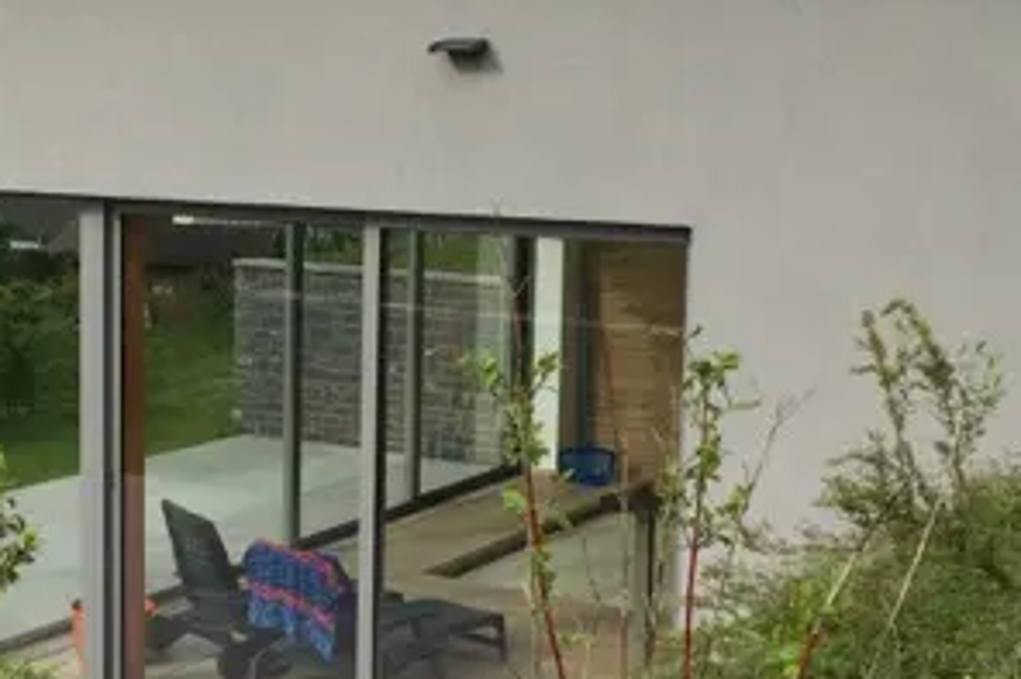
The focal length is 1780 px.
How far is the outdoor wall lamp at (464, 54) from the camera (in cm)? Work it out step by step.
Edges: (427, 51), (493, 51)
Actual size ≈ 27.1 cm
Apparent size = 493 - 427 = 66 px
Distance = focal length * actual size / apparent size = 1780 * 27.1 / 66 = 730.9 cm
